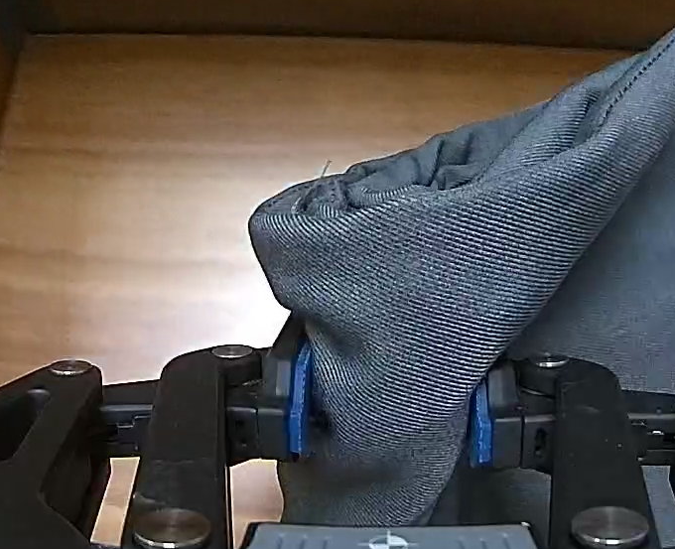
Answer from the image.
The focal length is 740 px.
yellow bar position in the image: yellow bar not found
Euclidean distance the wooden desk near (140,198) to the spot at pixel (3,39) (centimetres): 9
